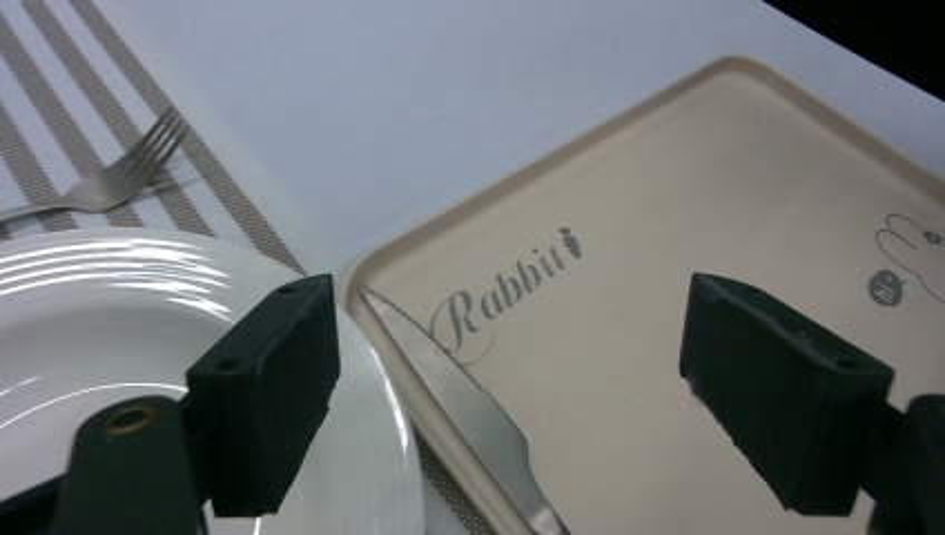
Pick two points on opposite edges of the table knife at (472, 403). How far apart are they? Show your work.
Physical span ≈ 1.9 cm
Edges: (450, 420), (488, 393)
Apparent span = √((488 - 450)² + (420 - 393)²) = 47 px
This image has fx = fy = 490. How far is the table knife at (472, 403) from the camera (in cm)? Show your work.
Distance from the camera = focal length × physical span / apparent span = 490 × 1.9 / 47 = 19.8 cm
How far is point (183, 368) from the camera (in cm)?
18.0
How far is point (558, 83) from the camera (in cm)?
33.9
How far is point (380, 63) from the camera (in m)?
0.32
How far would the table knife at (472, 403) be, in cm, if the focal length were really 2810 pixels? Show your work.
Distance from the camera = focal length × physical span / apparent span = 2810 × 1.9 / 47 = 113.6 cm
